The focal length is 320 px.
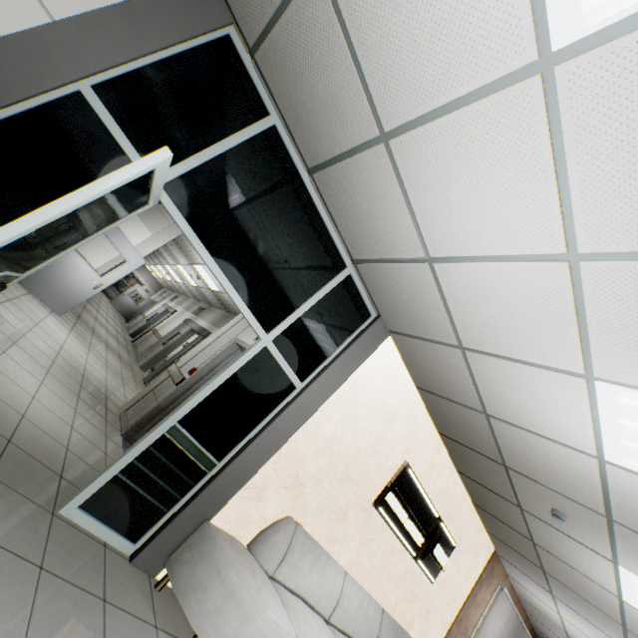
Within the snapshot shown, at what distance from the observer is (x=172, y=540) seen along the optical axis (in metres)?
2.80

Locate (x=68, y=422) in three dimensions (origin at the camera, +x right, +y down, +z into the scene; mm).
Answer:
(-2800, 1152, 3562)

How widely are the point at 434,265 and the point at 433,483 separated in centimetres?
386

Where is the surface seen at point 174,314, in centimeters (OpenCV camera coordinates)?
(-672, -21, 1488)

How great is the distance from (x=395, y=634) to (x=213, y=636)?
3.60m

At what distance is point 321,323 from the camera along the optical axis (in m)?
3.47

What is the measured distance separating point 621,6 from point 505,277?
1386 millimetres

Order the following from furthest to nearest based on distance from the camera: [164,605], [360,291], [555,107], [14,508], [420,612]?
[420,612]
[360,291]
[164,605]
[14,508]
[555,107]

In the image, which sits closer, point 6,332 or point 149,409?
point 6,332

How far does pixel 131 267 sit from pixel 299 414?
605cm

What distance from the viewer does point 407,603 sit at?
16.4 feet

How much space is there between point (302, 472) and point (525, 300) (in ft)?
9.04

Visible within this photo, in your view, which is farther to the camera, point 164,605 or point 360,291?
point 360,291

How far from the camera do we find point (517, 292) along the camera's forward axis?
2248 mm

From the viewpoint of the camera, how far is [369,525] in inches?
167

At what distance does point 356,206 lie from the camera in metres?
2.88

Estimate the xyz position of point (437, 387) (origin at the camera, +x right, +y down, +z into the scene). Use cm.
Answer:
(145, 84, 392)

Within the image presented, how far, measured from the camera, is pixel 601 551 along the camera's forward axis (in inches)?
143

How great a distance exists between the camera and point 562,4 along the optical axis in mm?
1264

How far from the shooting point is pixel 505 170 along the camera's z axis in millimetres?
1800

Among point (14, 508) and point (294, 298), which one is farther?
point (294, 298)

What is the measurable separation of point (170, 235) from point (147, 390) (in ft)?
13.3

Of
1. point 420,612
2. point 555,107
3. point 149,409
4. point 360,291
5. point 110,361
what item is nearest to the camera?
point 555,107
